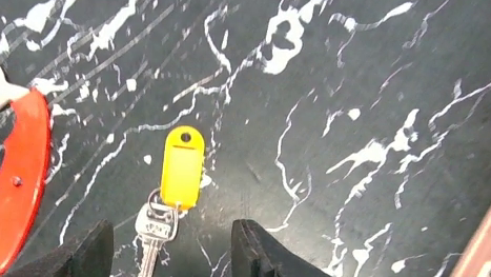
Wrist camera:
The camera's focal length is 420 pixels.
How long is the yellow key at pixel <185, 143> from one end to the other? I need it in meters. 0.046 metres
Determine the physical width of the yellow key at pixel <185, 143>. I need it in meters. 0.023 metres
